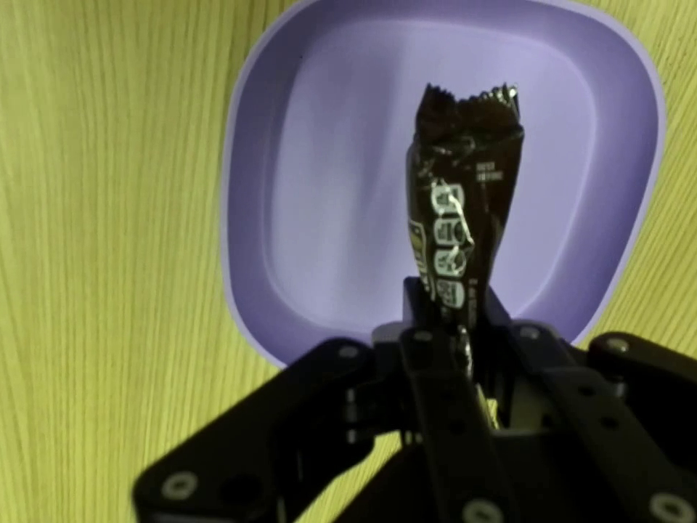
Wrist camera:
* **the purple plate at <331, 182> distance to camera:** 24.8 cm.
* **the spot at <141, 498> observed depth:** 8.0 cm.
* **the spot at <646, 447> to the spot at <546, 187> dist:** 19.5 cm.
